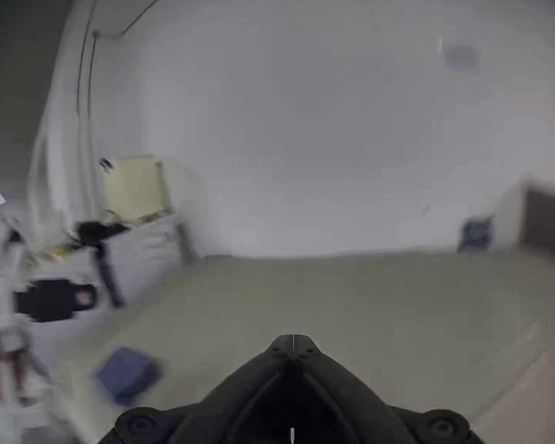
<question>What's the straight distance from point (233, 189) over to point (380, 234) (inches)?</question>
<answer>35.3 inches</answer>
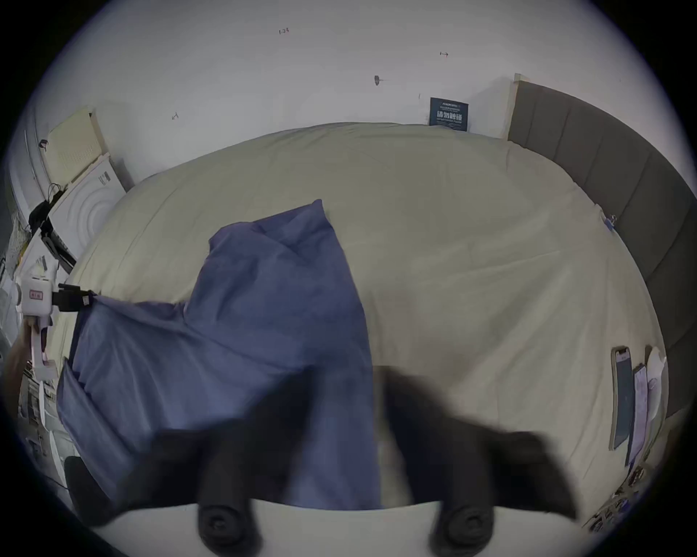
<question>What's the straight distance from point (435, 254) over to point (387, 441) (inches)?</question>
<answer>7.2 inches</answer>
